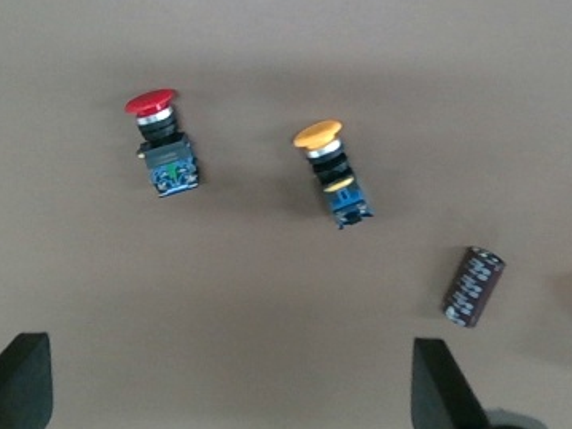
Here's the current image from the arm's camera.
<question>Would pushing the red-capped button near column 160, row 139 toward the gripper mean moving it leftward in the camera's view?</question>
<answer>no</answer>
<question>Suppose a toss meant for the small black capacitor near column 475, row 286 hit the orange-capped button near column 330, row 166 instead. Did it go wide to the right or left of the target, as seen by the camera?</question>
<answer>left</answer>
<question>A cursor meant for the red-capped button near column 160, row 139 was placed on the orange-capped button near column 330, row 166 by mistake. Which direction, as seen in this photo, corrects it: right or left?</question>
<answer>left</answer>
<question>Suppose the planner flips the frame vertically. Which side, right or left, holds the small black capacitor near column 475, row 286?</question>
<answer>right</answer>
